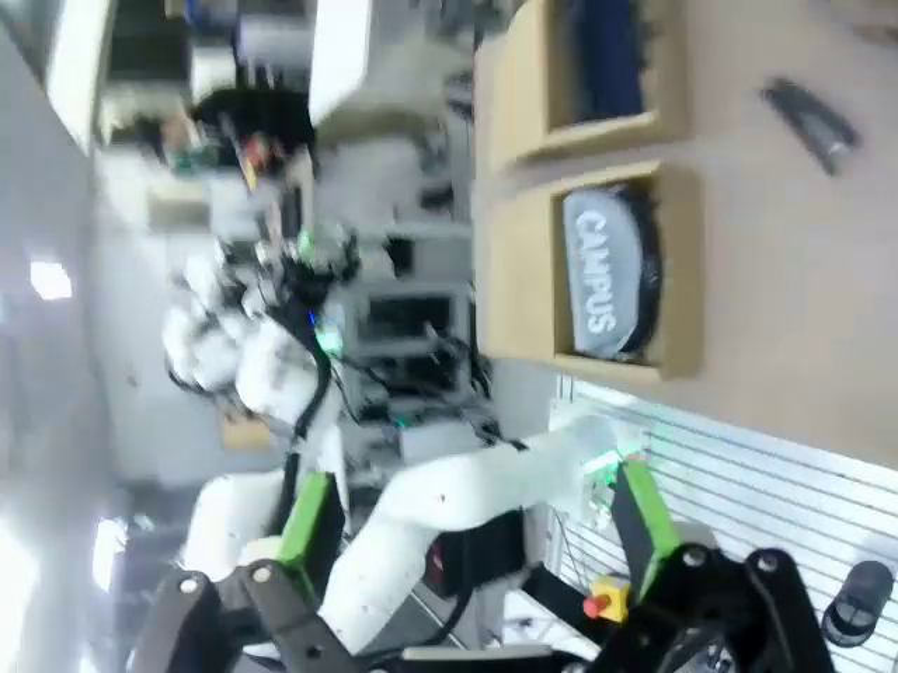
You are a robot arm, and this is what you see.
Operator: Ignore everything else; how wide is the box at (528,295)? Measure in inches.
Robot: around 10.0 in
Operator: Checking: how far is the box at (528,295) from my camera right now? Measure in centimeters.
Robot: around 71.2 cm
